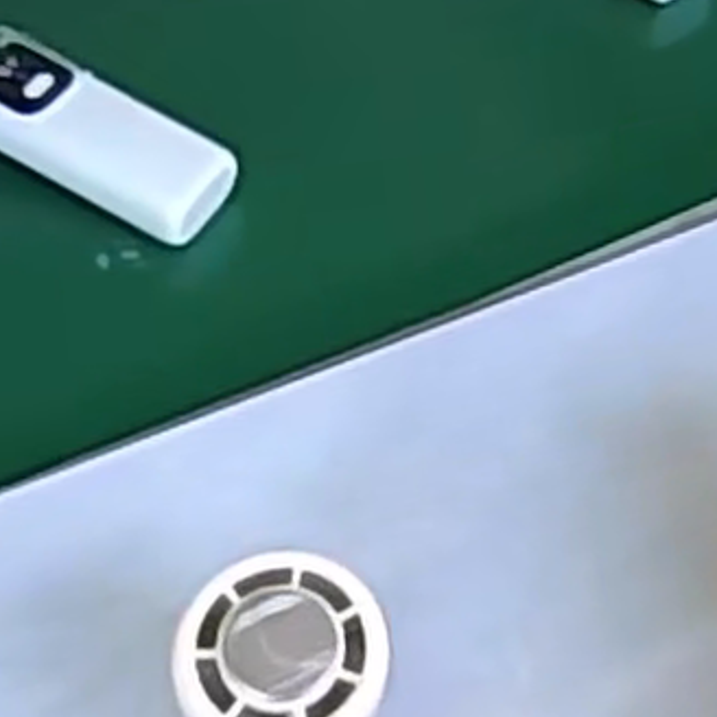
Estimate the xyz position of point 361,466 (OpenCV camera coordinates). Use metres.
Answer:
(0.001, 0.034, 0.520)

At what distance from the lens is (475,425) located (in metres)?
0.54

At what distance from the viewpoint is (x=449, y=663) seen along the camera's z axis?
48.5 cm

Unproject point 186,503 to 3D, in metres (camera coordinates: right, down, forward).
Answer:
(-0.053, 0.045, 0.512)

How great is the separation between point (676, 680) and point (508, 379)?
0.386ft

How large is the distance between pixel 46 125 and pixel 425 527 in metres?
0.22

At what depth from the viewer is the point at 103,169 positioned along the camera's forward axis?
60.1cm

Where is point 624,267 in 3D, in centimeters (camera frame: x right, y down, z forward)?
(9.7, -3.3, 57.5)

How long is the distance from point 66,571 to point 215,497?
1.93 inches

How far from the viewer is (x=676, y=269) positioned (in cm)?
57.3

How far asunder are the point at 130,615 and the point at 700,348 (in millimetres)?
212

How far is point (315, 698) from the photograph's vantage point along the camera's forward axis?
0.43 meters

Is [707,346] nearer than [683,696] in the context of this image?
No

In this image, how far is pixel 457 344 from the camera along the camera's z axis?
0.55 meters

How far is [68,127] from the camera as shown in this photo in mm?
604

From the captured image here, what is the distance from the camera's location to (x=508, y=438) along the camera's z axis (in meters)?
0.54

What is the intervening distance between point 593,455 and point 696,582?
5.5 cm

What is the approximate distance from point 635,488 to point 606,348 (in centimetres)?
5.5

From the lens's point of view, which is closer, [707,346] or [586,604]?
[586,604]

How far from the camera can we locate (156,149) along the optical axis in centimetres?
60.2
